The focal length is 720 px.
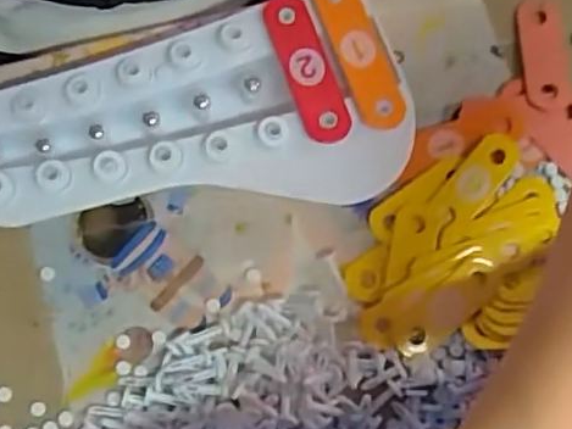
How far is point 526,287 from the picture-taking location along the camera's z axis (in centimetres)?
38.8

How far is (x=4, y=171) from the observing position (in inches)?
13.29

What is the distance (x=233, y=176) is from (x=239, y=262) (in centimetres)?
5.1

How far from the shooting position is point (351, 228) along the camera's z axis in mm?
392

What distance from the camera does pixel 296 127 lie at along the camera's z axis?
14.34 inches

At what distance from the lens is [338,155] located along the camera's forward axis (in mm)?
366

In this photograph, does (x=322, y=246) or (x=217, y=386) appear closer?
(x=217, y=386)

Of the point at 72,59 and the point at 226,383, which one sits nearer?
the point at 226,383

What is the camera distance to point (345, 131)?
1.201 ft

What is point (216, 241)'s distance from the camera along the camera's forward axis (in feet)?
1.252

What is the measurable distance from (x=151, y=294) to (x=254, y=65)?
130 millimetres

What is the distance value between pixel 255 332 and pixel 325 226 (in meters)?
0.069

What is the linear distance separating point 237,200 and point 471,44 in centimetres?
16.2

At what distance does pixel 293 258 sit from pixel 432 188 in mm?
83

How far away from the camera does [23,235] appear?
1.205 feet

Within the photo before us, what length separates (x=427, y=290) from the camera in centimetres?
38.2

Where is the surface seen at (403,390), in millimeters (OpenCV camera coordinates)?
(59, 90, 370)

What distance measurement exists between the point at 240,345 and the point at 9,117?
0.164 meters

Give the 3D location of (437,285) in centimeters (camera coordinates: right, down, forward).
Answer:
(7.8, 3.8, 38.3)

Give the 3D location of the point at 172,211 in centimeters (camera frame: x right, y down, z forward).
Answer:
(-6.1, -0.2, 38.2)
